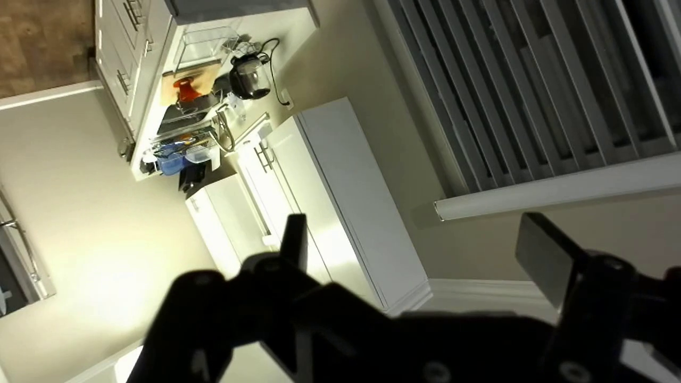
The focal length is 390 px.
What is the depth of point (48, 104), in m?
3.625
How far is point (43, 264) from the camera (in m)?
3.376
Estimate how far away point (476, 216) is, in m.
1.614
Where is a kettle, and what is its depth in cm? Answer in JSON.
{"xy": [249, 80], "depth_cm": 239.7}
